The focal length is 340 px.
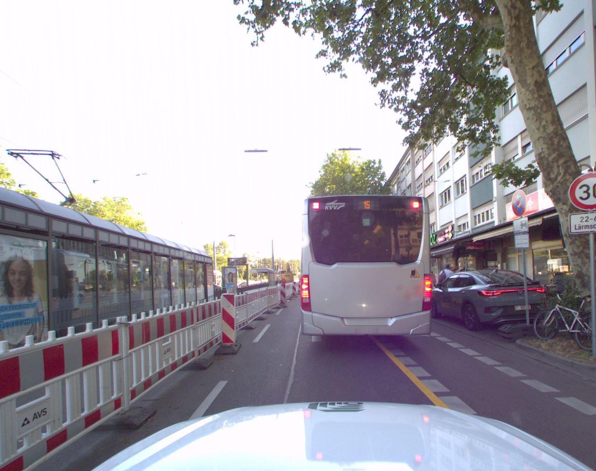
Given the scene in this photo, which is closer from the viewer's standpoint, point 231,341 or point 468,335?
point 231,341

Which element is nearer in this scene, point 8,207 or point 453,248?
point 8,207

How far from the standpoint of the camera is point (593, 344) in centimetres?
516

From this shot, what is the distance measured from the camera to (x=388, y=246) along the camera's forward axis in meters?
6.26

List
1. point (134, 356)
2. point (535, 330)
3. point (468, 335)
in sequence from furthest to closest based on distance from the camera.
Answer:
point (468, 335) → point (535, 330) → point (134, 356)

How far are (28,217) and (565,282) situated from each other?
9.73 metres

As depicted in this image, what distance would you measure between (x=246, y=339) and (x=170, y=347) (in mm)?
2430

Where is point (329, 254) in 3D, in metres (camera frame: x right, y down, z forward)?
(0.63, 0.37, 6.42)

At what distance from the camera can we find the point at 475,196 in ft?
70.6

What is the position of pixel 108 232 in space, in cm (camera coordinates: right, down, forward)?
(-433, -2, 839)

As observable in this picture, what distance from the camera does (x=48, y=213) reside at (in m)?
6.74

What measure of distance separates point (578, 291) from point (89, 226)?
383 inches

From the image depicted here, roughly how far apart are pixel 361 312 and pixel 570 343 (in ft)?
12.6

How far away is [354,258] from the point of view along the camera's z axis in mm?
6303

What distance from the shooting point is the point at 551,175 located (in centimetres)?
583

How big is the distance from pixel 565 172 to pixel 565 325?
2.78m

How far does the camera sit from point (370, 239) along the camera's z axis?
628 centimetres

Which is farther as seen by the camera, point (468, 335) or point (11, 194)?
point (468, 335)

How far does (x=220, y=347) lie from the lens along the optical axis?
22.7 feet

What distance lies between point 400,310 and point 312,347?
178 centimetres

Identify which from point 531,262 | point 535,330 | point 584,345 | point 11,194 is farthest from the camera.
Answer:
point 531,262

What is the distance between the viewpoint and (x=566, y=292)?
566cm

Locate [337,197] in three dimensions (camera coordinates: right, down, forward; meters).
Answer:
(0.80, -0.71, 6.60)
